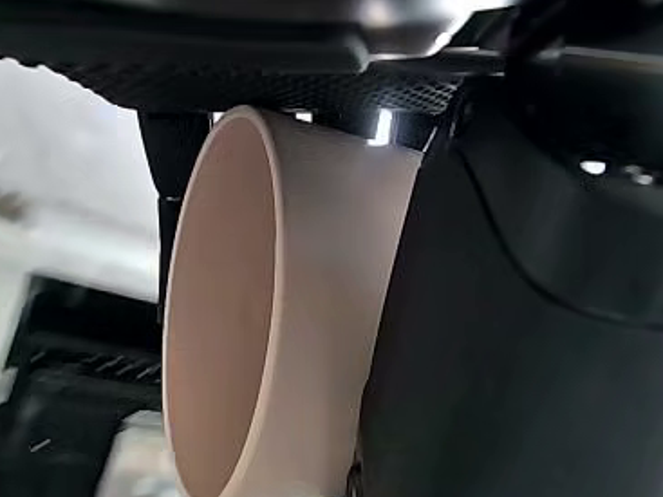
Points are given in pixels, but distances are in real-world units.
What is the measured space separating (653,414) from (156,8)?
72mm

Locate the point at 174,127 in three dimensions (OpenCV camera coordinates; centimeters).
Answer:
(-4.1, -3.1, 13.8)

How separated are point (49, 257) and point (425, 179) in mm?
803

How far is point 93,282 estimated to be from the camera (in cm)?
83.1

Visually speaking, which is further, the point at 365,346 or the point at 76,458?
the point at 76,458

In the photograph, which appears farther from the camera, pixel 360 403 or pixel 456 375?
pixel 360 403

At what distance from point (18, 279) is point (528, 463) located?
0.86 meters

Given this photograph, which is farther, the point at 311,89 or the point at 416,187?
the point at 311,89

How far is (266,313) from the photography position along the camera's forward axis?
0.512ft

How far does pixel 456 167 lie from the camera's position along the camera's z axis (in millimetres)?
69

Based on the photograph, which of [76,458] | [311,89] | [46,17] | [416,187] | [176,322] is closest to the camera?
[46,17]

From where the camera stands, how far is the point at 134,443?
2.278 feet

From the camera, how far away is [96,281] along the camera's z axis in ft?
2.73

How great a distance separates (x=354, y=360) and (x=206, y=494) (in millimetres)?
58

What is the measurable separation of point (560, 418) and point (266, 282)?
0.324 ft

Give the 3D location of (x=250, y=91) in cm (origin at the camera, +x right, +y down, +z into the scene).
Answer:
(-1.5, -2.9, 9.8)

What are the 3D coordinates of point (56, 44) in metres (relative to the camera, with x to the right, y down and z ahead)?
(-0.030, -0.023, 0.059)

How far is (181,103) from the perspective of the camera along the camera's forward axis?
105 mm

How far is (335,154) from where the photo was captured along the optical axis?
0.337ft

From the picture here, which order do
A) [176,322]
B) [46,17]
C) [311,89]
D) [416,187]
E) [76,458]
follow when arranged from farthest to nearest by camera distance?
[76,458], [176,322], [311,89], [416,187], [46,17]

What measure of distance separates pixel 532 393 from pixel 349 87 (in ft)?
0.20

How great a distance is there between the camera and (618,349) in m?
0.06

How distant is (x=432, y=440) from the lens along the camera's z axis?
7.7 cm
